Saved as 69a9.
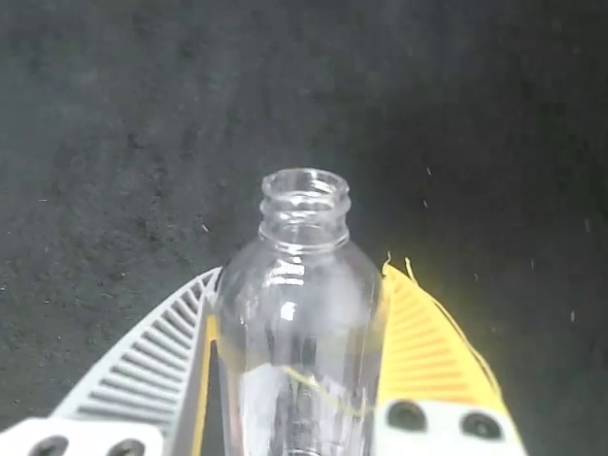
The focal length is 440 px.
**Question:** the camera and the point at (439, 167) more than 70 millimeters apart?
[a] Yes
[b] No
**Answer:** a

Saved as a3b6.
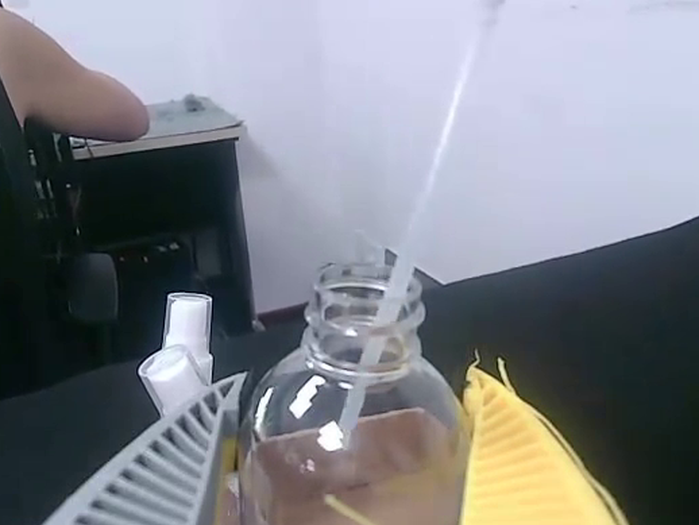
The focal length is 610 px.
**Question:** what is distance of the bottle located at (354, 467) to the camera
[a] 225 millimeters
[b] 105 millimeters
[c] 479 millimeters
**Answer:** b

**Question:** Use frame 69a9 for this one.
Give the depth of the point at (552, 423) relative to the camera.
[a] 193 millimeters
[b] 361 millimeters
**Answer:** a

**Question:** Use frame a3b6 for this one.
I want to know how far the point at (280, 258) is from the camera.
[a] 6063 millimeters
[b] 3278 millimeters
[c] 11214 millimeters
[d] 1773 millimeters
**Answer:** d

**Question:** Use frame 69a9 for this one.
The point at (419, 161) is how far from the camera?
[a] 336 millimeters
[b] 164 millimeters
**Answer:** b

